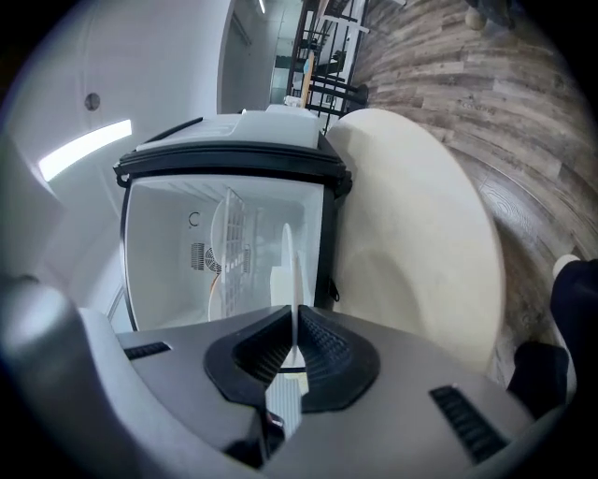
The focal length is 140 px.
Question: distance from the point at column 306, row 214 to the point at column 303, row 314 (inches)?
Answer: Roughly 9.6 inches.

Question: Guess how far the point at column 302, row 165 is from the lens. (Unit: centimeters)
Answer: Roughly 20.3 centimeters.

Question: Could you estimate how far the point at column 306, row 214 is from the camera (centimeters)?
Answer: Roughly 31.1 centimeters.

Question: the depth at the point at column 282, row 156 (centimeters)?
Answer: Roughly 19.3 centimeters.

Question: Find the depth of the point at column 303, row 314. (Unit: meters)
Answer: Roughly 0.093 meters.

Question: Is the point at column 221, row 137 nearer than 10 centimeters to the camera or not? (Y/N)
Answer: N.

